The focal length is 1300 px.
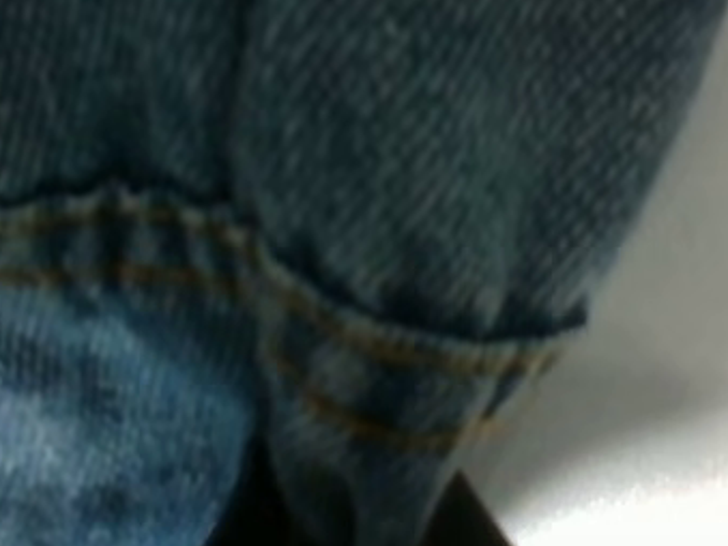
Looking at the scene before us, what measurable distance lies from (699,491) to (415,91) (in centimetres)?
4.6

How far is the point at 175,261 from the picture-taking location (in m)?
0.105

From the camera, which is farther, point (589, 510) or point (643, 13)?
point (589, 510)

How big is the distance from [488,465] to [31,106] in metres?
0.050

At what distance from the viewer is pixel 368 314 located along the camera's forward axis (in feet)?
0.311

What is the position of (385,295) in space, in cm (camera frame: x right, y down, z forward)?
(0.2, 0.2, 9.4)

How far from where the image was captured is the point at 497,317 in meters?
0.097

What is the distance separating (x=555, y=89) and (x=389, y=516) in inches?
1.38

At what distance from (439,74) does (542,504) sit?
0.145 feet

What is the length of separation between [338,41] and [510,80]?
12mm

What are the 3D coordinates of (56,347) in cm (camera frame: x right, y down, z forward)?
(-2.6, 0.6, 10.9)

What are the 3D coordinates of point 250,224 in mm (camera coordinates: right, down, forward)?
(-9, -4, 99)

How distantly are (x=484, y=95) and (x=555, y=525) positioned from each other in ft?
0.144

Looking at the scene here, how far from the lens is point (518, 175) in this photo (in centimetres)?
9.4

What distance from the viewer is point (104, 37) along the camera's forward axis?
0.317 ft

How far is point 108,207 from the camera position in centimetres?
10.4

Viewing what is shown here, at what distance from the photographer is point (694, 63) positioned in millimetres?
94

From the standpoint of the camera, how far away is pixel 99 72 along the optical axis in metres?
0.098

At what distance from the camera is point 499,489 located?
0.116m
